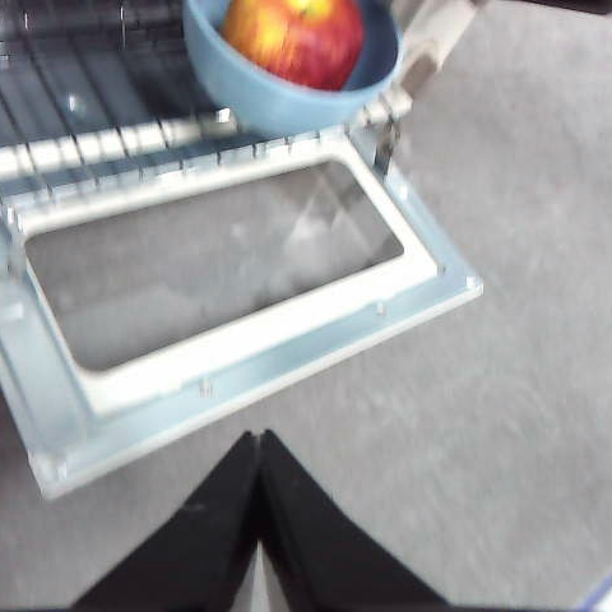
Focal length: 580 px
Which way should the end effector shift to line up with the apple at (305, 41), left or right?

right

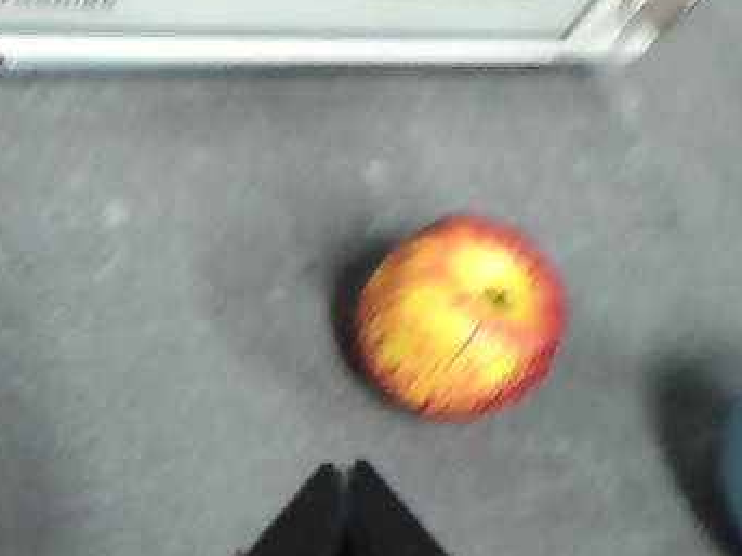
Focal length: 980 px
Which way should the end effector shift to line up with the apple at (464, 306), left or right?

right

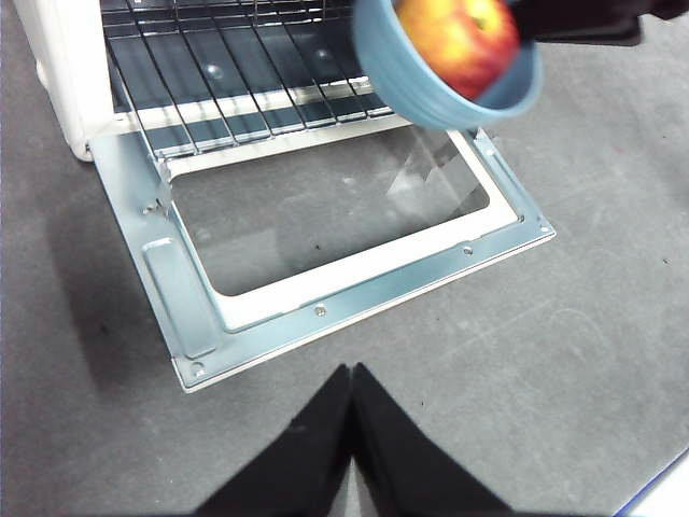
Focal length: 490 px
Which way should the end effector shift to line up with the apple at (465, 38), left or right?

right

